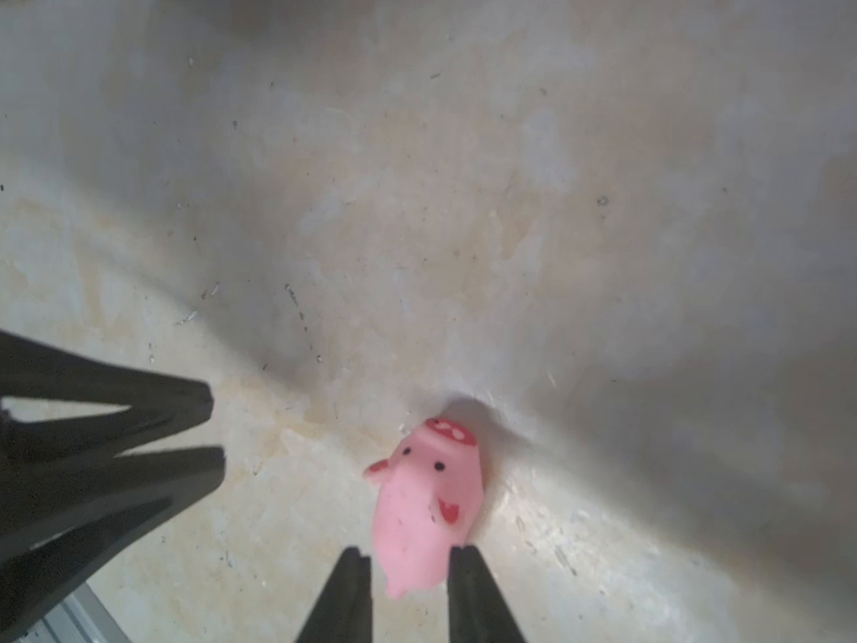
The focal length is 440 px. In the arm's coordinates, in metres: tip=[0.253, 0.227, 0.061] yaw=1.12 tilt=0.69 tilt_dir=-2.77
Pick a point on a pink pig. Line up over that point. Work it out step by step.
Pink pig: pixel (430, 472)
Spot straight below the gripper: (512, 469)
Error right in the image ≈ -0.016 m
Error up in the image ≈ 0.005 m
Image right, in the arm's axes = (cos(yaw), sin(yaw)) = (cos(1.12), sin(1.12)) = (0.436, 0.900)
Image up, in the arm's axes = (-sin(yaw), cos(yaw)) = (-0.900, 0.436)
Move = error right × image right + error up × image up = -0.016 × (0.436, 0.900) + 0.005 × (-0.900, 0.436) = (-0.011, -0.012) m
Target = tip + move = (0.253, 0.227) + (-0.011, -0.012) = (0.242, 0.215) m
Length of the move = √((-0.011)² + (-0.012)²) = 0.016 m
Lined up to begin with (within 0.02 m)? 0.016 < 0.02, so yes
